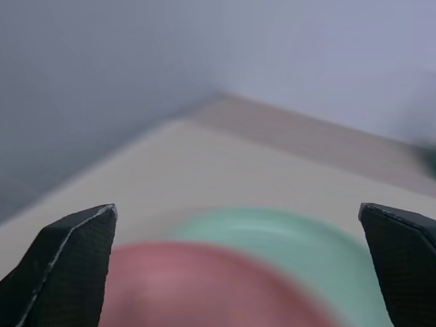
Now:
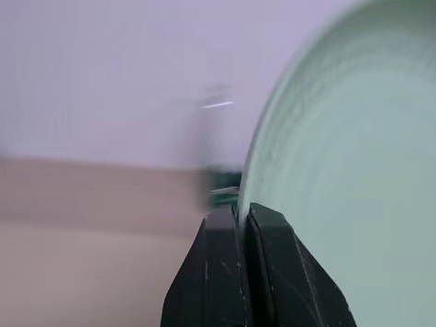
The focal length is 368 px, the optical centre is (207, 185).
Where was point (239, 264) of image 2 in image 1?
on the gripper
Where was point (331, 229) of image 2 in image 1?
out of view
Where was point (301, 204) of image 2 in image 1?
out of view
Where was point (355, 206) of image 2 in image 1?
out of view
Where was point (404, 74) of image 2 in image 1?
out of view
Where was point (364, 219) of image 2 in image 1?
out of view
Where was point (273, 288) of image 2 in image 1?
on the gripper
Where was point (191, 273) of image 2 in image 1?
on the gripper
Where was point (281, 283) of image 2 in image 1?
on the gripper
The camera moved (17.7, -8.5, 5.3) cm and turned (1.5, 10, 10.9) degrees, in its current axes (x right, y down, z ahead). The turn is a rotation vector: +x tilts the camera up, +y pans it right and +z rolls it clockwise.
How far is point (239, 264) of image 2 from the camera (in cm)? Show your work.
Same point in image 1: it moves with the camera, so can't triangulate
Depth: about 7.1 cm
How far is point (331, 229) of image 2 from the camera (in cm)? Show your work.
Same point in image 1: out of view, so can't triangulate
Depth: about 12.7 cm
